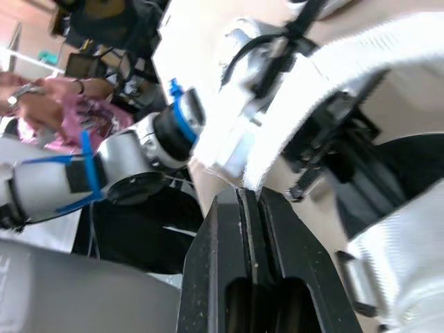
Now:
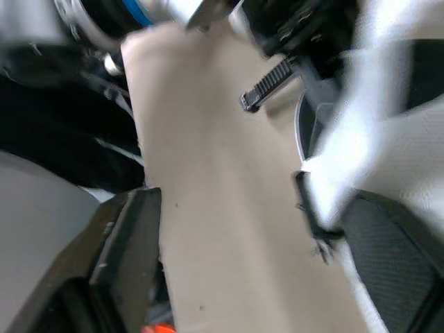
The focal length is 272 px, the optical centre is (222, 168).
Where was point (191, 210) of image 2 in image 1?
hidden
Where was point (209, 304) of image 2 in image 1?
out of view
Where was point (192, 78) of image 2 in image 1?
hidden
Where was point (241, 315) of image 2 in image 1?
out of view
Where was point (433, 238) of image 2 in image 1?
on the gripper
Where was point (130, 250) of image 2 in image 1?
on the gripper
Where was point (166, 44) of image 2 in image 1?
hidden
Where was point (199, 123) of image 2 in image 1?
hidden
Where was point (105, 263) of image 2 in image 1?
on the gripper
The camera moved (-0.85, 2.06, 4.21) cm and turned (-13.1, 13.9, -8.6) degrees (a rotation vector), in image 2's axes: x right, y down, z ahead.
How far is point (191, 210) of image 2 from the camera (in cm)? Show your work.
Match in image 1: hidden, so can't triangulate
Depth by eye ≈ 20.3 cm
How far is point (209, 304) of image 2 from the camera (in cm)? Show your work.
Match in image 1: out of view, so can't triangulate
Depth by eye ≈ 17.7 cm
